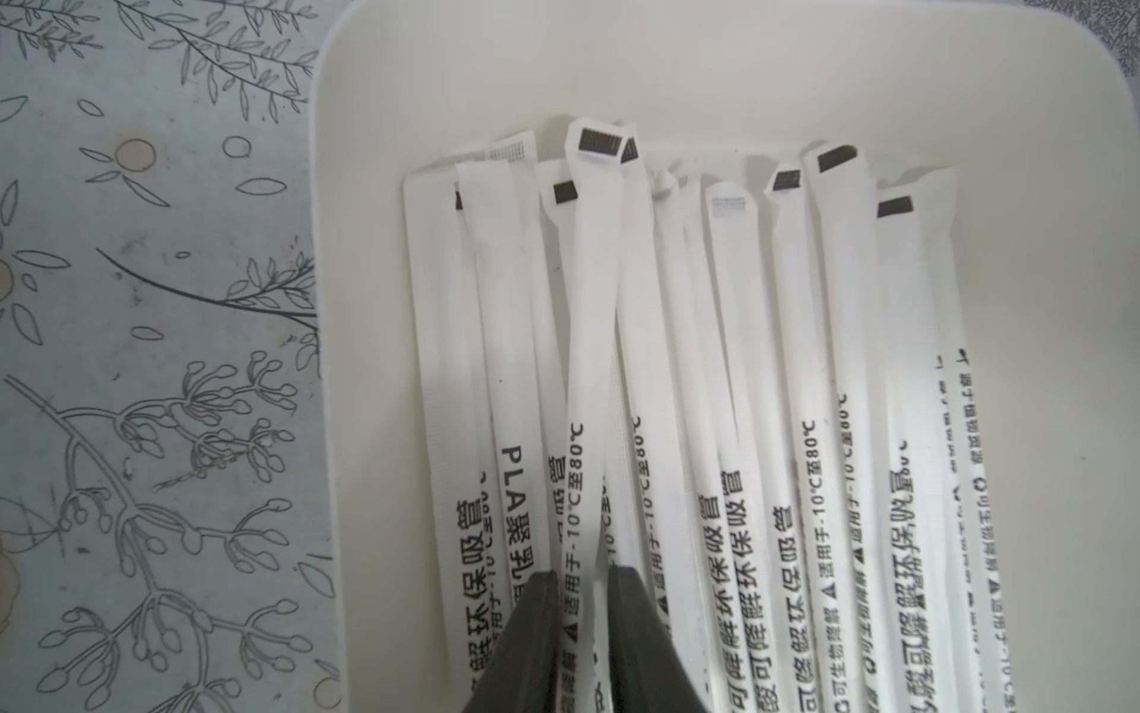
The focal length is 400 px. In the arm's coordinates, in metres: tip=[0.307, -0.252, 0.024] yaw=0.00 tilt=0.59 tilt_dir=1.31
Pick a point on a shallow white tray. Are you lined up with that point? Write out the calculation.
Shallow white tray: at (991, 90)
Where the gripper would land: (576, 584)
Error right in the image: about 0.111 m
Error up in the image: about 0.118 m
Image right, in the arm's axes = (cos(yaw), sin(yaw)) = (cos(0.00), sin(0.00)) = (1.000, 0.000)
Image up, in the arm's axes = (-sin(yaw), cos(yaw)) = (0.000, 1.000)
Move = error right * image right + error up * image up = 0.111 * (1.000, 0.000) + 0.118 * (0.000, 1.000) = (0.111, 0.118) m
Goal = tip + move = (0.307, -0.252) + (0.111, 0.118) = (0.418, -0.134) m
Length of the move = sqrt(0.111^2 + 0.118^2) = 0.162 m
Lined up (within 0.02 m)? 0.162 >= 0.02, so no
